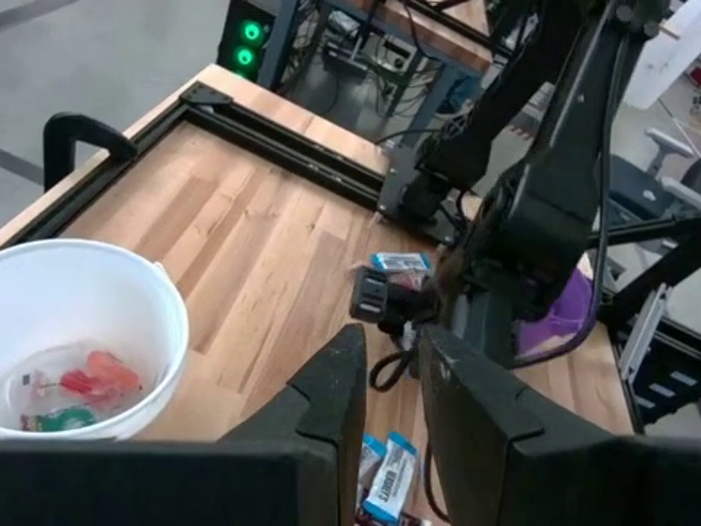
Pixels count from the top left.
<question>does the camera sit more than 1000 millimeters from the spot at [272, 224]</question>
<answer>no</answer>
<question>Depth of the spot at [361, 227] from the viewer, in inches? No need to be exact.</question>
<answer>27 inches</answer>
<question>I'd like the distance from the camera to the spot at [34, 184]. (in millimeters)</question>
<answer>1582 millimeters</answer>
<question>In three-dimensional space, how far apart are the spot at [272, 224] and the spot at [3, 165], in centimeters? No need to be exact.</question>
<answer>148 centimeters</answer>
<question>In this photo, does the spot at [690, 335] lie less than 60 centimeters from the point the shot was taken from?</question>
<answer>no</answer>
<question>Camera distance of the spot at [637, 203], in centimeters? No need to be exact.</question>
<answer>202 centimeters</answer>
